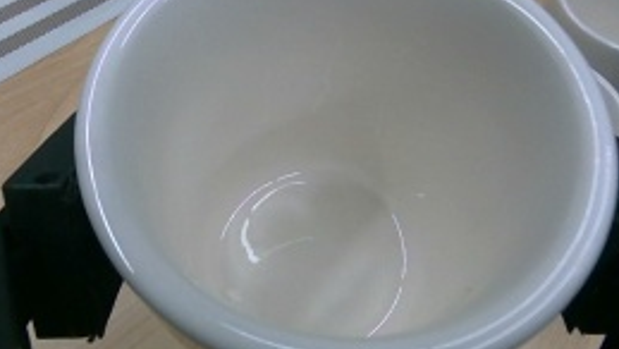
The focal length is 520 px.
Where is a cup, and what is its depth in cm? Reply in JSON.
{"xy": [342, 151], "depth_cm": 13.0}
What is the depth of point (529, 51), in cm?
8.9
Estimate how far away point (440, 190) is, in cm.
11.1
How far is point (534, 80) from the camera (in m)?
0.088
